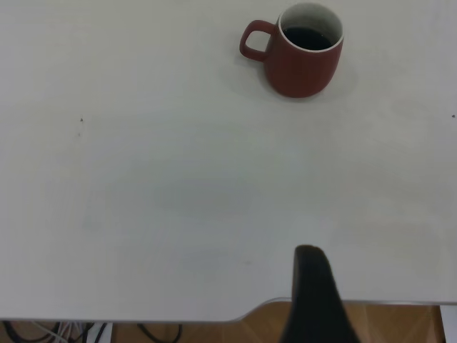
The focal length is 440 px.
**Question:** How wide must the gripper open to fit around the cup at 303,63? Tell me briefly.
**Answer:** The width across the cup at 303,63 works out to 113 mm.

